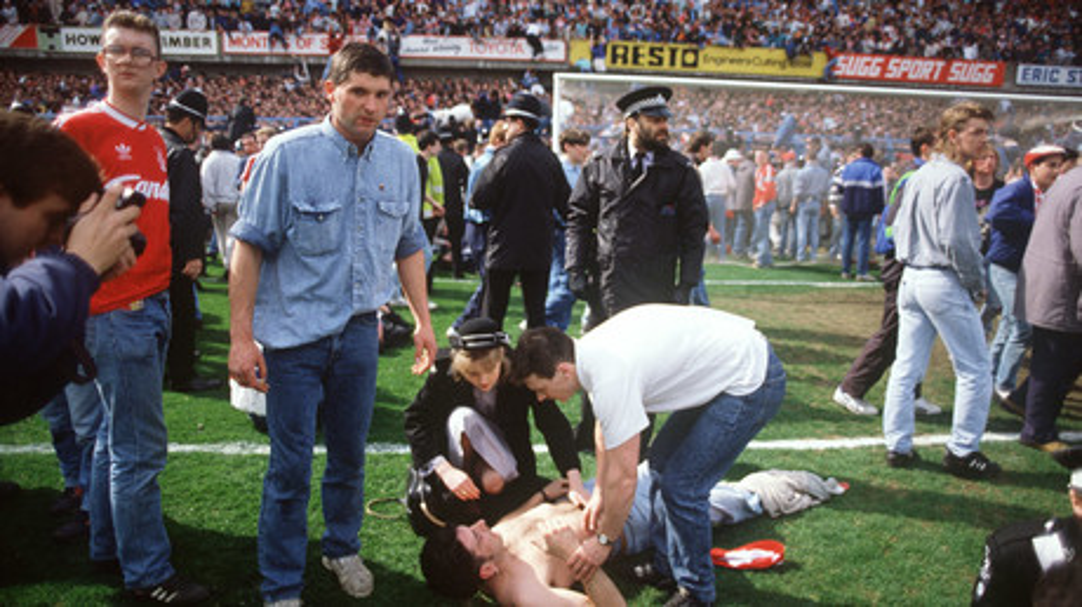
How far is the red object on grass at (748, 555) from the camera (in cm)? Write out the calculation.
Edges: (713, 563), (785, 551)
Physical size ≈ 35.4 cm
Size in pixels = sqrt((785 - 713)^2 + (563 - 551)^2) = 73 px
Focal length ≈ 680 px
Depth = focal length * physical size / size in pixels = 680 * 35.4 / 73 = 329.8 cm
